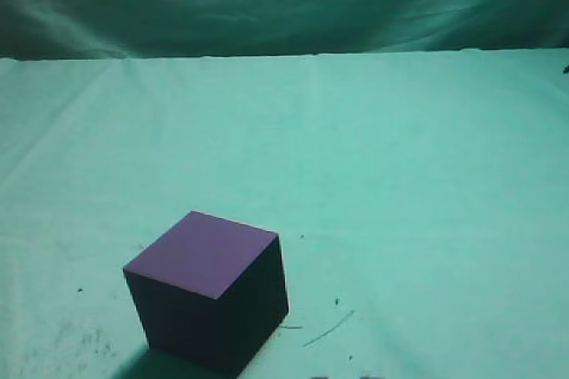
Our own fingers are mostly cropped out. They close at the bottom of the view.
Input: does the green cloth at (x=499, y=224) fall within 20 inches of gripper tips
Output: Yes
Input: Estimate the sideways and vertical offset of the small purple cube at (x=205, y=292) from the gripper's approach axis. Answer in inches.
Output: left 2.3, down 2.1
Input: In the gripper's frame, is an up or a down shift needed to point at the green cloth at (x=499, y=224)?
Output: down
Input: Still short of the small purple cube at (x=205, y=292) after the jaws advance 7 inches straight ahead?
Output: No
